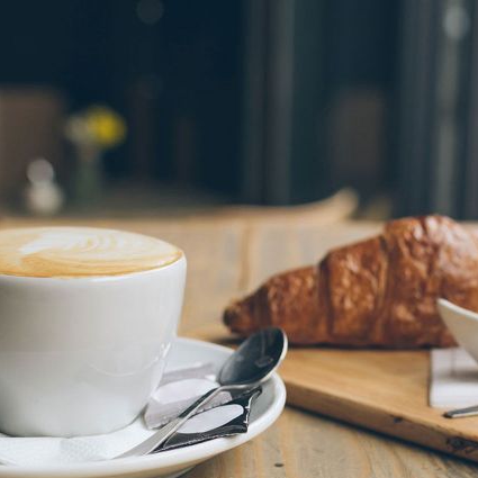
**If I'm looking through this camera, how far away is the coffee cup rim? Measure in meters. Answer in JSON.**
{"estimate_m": 0.50}

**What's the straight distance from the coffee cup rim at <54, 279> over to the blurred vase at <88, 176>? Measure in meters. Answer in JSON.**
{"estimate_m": 1.85}

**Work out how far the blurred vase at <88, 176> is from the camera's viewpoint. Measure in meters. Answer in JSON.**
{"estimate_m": 2.33}

